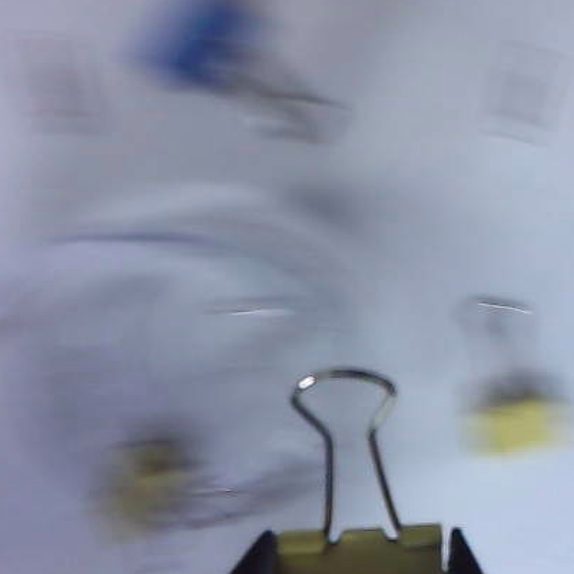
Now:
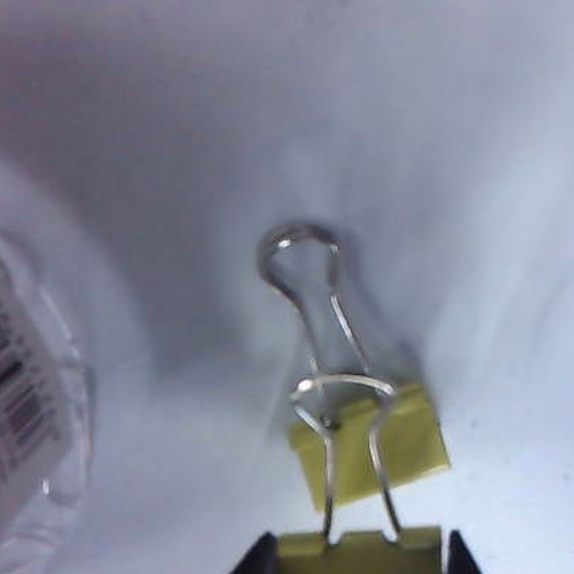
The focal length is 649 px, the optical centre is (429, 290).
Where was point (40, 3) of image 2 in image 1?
[377, 172]
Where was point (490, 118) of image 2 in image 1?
out of view
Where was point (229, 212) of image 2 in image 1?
[449, 285]
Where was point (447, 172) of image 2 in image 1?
[565, 274]
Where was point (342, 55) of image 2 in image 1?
[520, 210]
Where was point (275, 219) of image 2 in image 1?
[472, 291]
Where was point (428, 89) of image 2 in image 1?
[560, 231]
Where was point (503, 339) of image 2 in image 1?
out of view
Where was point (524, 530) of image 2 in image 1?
out of view
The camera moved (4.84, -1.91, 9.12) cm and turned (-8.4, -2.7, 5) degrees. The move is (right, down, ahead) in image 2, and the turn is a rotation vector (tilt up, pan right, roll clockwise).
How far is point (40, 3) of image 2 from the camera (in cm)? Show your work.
In image 1: (377, 172)
Lens distortion: small
With the camera's turn undone = (377, 172) rotated by (8.4, 2.7, -5) degrees = (392, 75)
Shift in x = 392 - 40 = 352 px
Pixels from centre = 392 - 429 = -37 px
Depth = (focal length * move right - pixels from centre * move ahead) / shift = (649 * 4.84 - (-37) * 9.12) / 352 = (3141.16 - (-337.44)) / 352 = 3478.6 / 352 = 9.9 cm
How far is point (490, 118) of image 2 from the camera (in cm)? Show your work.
In image 1: out of view, so can't triangulate
Depth ≈ 11.1 cm
